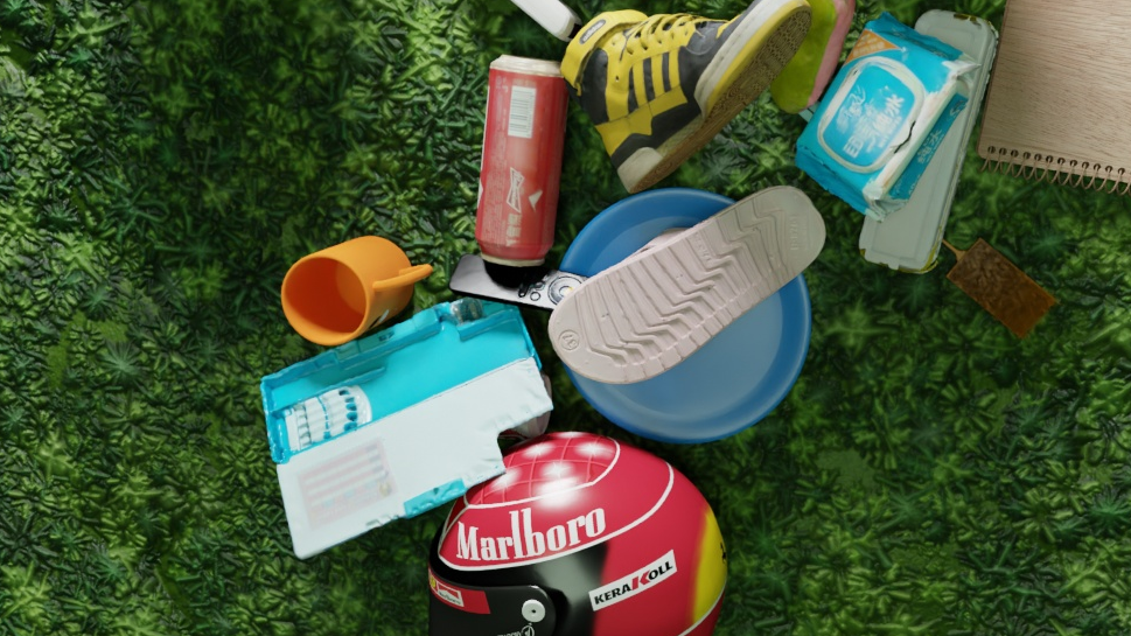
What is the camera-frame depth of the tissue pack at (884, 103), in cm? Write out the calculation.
Edge pixels: (933, 35), (835, 195)
True span across the line of sight ≈ 14.4 cm
Span in the image = √((933 − 835)² + (195 − 35)²) = 188 px
Focal length ≈ 1070 px
Distance = focal length × true span / span in the image = 1070 × 14.4 / 188 = 82.0 cm
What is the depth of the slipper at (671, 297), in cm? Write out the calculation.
Edge pixels: (562, 361), (821, 215)
True span across the line of sight ≈ 24.3 cm
Span in the image = √((821 − 562)² + (361 − 215)²) = 297 px
Distance = focal length × true span / span in the image = 1070 × 24.3 / 297 = 87.5 cm
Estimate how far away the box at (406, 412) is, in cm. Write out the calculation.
Edge pixels: (277, 473), (539, 362)
True span across the line of sight ≈ 23.4 cm
Span in the image = √((539 − 277)² + (473 − 362)²) = 285 px
Distance = focal length × true span / span in the image = 1070 × 23.4 / 285 = 87.9 cm
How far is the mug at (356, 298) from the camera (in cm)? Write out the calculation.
Edge pixels: (290, 325), (431, 265)
True span across the line of sight ≈ 13.2 cm
Span in the image = √((431 − 290)² + (325 − 265)²) = 153 px
Distance = focal length × true span / span in the image = 1070 × 13.2 / 153 = 92.3 cm
